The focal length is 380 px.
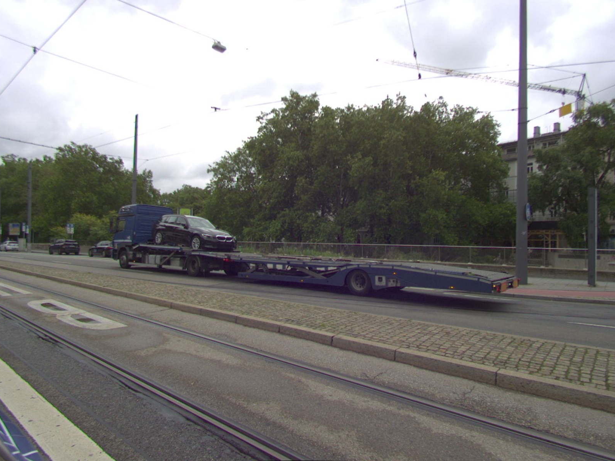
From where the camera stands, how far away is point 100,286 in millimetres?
10751

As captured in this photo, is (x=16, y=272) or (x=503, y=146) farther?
(x=503, y=146)

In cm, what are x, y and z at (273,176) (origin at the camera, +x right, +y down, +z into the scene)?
(-507, -783, 5690)

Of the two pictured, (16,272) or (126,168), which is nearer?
(16,272)

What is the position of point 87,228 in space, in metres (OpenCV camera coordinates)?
(-27.10, -0.20, 46.89)

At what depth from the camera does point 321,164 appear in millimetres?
56516

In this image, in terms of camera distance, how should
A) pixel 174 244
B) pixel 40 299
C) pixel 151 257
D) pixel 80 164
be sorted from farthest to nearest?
pixel 80 164 > pixel 151 257 > pixel 174 244 > pixel 40 299

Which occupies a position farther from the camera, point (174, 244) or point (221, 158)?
point (221, 158)

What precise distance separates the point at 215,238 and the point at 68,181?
66763mm

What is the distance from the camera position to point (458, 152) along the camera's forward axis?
166 ft

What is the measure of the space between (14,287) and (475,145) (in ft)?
178

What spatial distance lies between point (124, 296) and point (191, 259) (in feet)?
22.2

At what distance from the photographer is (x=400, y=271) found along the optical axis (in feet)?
31.2

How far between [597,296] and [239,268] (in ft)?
37.2

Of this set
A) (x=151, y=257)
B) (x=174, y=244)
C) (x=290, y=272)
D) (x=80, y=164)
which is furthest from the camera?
(x=80, y=164)

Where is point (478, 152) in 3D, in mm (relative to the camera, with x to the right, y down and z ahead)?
(23838, -10553, 53738)

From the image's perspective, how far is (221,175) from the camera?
203ft

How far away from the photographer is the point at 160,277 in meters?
15.5

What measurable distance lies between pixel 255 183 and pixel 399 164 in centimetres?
2871

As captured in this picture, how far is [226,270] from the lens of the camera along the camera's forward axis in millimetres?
14312

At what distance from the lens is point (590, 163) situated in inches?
1736

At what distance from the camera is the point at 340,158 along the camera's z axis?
183ft

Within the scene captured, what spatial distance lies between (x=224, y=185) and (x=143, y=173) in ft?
84.3
